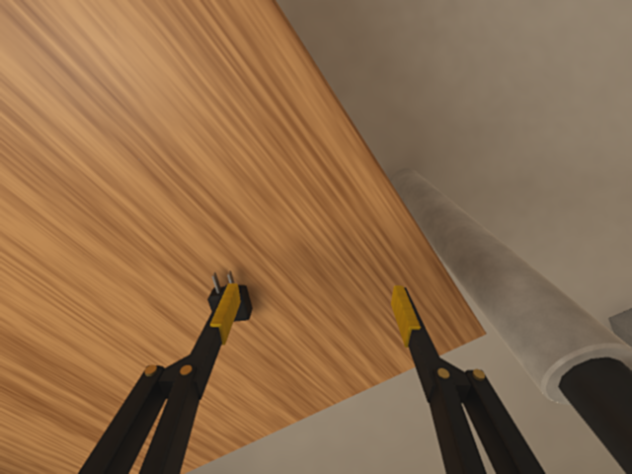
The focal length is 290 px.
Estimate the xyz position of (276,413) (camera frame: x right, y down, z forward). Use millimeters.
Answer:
(-46, 204, 337)

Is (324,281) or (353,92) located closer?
(324,281)

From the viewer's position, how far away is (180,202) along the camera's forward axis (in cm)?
21.7

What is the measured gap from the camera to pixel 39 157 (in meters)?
0.201

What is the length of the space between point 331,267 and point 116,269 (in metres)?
0.180

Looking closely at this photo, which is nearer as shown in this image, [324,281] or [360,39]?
[324,281]

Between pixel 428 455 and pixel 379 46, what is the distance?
187.6 cm

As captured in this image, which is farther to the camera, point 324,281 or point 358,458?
point 358,458

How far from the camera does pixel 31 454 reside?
1.213ft

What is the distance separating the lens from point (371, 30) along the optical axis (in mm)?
685

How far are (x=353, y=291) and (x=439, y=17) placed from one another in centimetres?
74.2

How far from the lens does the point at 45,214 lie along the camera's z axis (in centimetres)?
22.0

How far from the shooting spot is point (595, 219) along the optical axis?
92.0cm

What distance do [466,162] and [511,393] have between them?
3.710ft

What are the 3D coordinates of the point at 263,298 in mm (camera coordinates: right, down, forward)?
(-47, 55, 260)

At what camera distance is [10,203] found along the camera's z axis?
8.50 inches

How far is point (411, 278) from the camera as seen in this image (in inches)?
9.92
